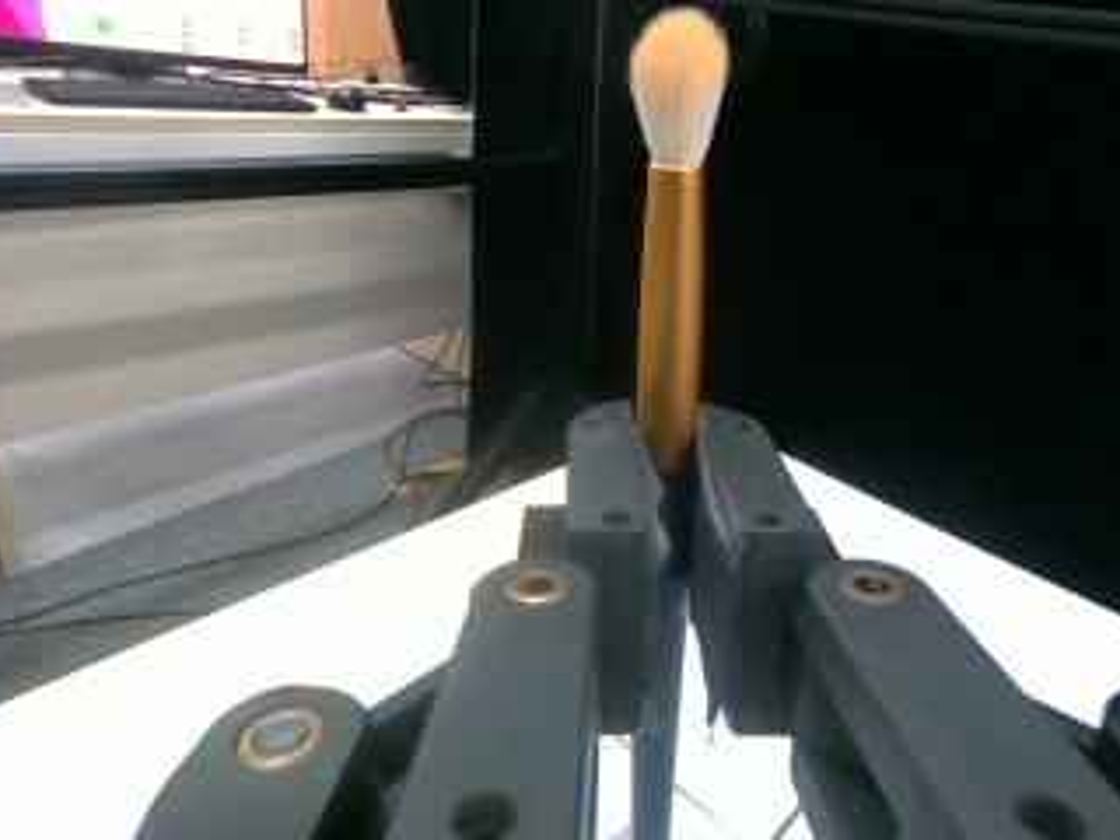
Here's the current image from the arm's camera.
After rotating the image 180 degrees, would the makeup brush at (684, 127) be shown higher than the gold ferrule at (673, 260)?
no
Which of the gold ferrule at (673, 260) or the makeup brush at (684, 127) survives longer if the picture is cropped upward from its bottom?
the makeup brush
